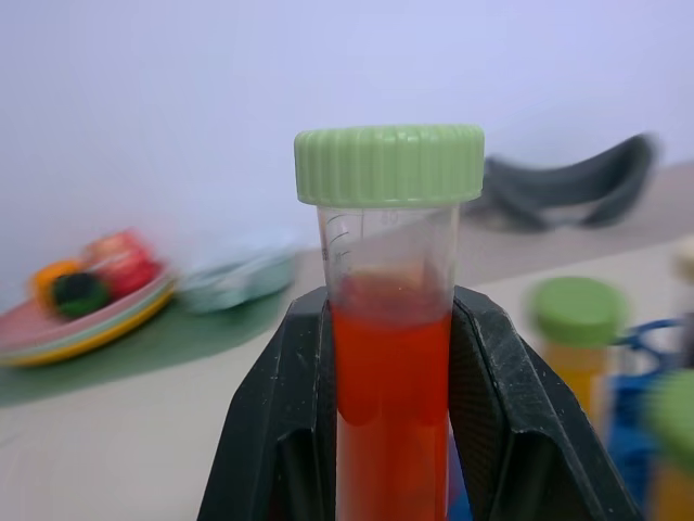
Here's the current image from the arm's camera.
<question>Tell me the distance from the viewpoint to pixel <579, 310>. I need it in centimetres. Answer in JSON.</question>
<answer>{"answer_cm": 16.6}</answer>
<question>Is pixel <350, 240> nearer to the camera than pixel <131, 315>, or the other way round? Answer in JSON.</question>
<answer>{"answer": "pixel <350, 240>"}</answer>
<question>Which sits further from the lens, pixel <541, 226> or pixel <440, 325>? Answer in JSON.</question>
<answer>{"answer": "pixel <541, 226>"}</answer>
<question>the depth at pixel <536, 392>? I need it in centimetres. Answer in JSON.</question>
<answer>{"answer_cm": 6.1}</answer>
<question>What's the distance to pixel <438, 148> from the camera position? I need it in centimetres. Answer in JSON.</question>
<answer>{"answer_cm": 6.5}</answer>
